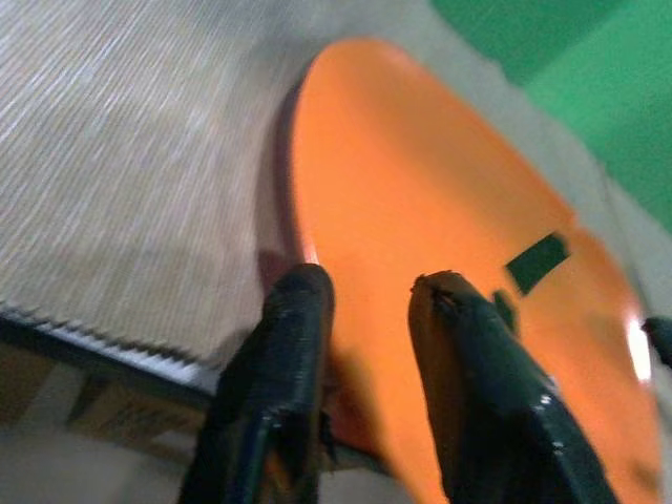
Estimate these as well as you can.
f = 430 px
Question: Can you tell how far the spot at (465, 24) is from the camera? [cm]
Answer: 34.1 cm

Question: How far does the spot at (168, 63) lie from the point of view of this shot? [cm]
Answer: 13.6 cm

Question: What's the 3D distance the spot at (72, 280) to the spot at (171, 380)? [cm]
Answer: 3.0 cm

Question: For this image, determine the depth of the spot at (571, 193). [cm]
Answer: 33.6 cm

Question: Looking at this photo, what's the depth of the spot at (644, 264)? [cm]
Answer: 37.2 cm

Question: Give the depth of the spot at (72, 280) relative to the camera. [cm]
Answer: 9.2 cm

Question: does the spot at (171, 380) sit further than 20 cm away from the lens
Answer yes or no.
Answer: no

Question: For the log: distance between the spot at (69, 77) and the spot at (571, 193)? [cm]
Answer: 33.9 cm

